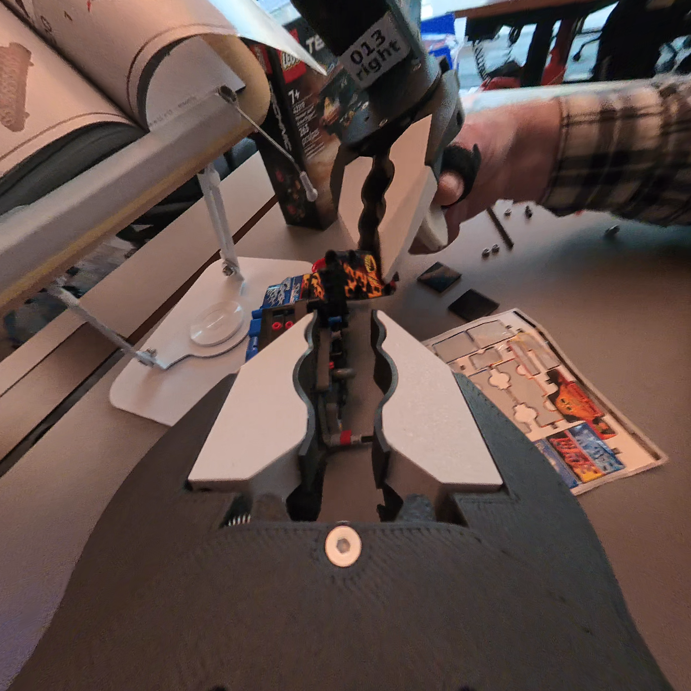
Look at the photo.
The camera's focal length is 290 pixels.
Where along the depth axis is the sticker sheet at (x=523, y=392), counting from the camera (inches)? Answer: Its depth is about 8.8 in.
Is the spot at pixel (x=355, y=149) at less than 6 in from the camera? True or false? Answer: false
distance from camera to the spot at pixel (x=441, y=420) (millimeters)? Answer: It's roughly 77 mm from the lens.
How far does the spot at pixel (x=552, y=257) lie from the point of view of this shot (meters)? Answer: Around 0.292 m.
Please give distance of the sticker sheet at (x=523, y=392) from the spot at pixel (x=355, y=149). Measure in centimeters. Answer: Estimated: 21.9 cm.
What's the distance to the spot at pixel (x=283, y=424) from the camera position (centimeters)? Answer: It's 7.6 cm away.
